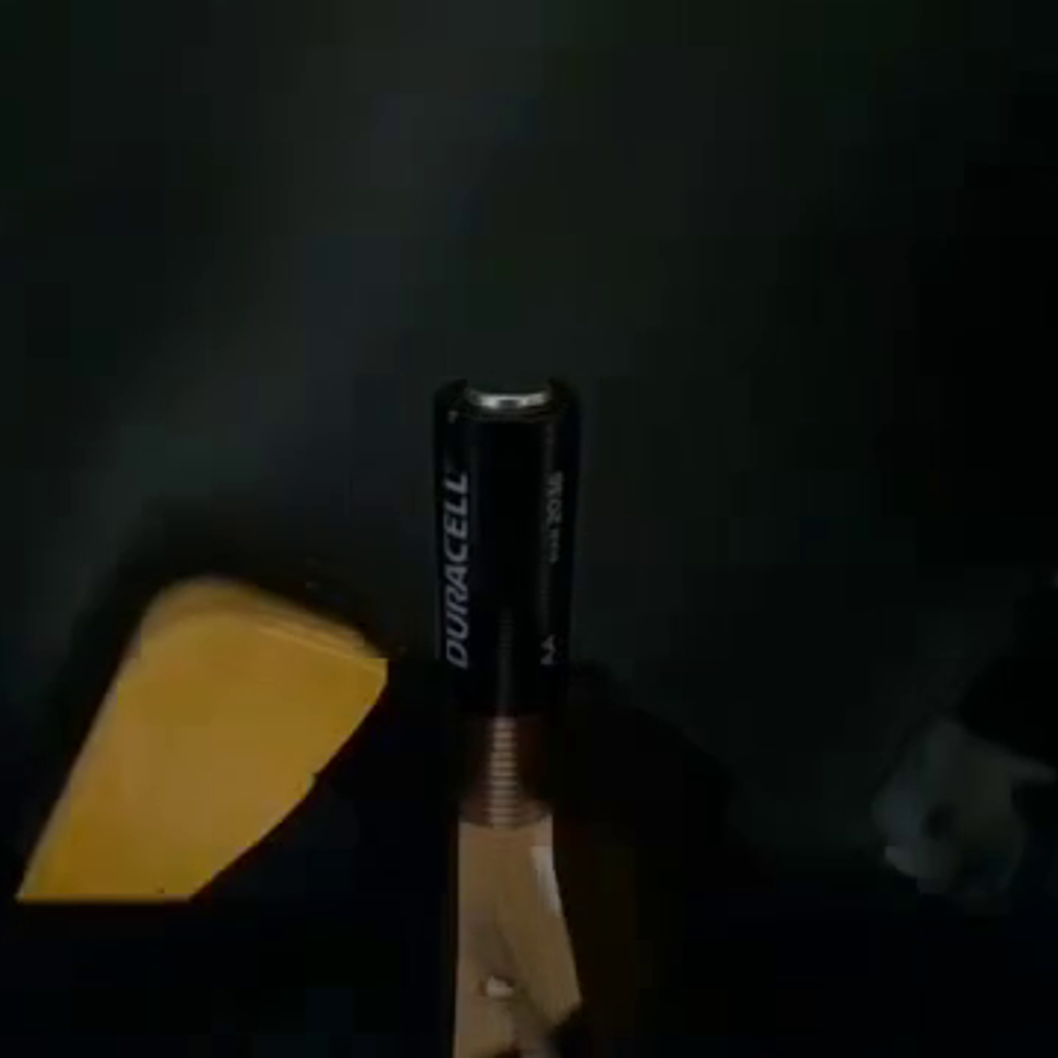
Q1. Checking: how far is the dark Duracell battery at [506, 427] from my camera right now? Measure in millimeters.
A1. 88 millimeters

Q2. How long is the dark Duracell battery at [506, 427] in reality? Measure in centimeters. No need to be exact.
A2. 4 centimeters

